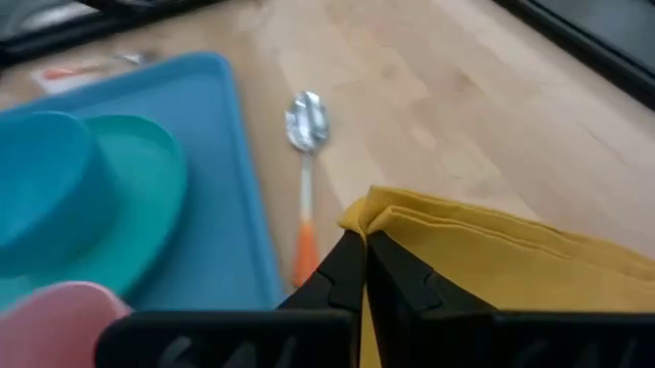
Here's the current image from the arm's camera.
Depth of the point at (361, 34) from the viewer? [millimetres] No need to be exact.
444 mm.
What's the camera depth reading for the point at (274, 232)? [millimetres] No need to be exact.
286 mm.
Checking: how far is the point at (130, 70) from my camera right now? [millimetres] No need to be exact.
479 mm.
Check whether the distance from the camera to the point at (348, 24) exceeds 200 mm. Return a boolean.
True
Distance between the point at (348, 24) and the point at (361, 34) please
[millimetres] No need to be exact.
36 mm.
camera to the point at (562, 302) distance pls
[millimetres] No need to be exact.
206 mm.
